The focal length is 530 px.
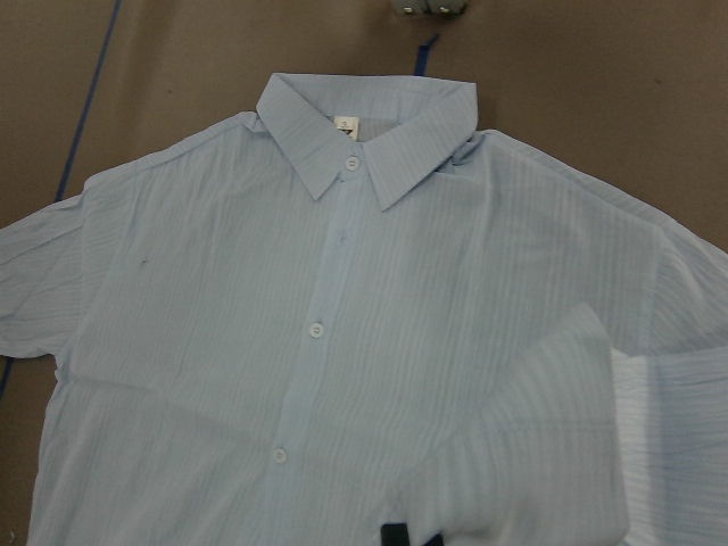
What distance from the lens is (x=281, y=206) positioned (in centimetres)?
47.9

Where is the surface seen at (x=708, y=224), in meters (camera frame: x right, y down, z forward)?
(0.229, -0.031, 0.351)

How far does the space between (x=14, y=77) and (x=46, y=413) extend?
1.402 feet

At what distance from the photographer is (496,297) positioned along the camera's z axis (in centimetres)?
39.3

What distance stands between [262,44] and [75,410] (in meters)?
0.407

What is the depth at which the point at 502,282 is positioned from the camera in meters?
0.394

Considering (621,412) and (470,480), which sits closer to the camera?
(470,480)

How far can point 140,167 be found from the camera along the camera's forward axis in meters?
0.551

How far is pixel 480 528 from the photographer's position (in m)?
0.180

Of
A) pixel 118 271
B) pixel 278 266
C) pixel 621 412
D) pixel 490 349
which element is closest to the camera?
pixel 621 412

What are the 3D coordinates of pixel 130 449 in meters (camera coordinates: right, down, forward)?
(-0.219, 0.167, 0.490)

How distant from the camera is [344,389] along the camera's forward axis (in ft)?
1.383

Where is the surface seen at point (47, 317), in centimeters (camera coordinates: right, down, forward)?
(-34.1, 5.0, 56.3)

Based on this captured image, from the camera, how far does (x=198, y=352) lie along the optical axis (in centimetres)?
47.9

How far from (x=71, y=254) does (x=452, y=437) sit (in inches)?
20.22

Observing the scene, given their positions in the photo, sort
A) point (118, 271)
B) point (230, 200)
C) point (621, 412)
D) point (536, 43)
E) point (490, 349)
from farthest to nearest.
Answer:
1. point (118, 271)
2. point (230, 200)
3. point (536, 43)
4. point (490, 349)
5. point (621, 412)

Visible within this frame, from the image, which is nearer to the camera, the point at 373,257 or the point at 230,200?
the point at 373,257

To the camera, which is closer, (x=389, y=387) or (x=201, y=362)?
(x=389, y=387)

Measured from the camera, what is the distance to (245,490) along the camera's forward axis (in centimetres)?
44.0

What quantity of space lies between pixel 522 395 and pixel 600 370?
5.5cm

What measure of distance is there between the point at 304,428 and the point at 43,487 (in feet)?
0.968

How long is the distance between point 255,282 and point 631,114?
0.331 meters

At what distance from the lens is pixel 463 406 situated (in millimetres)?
386
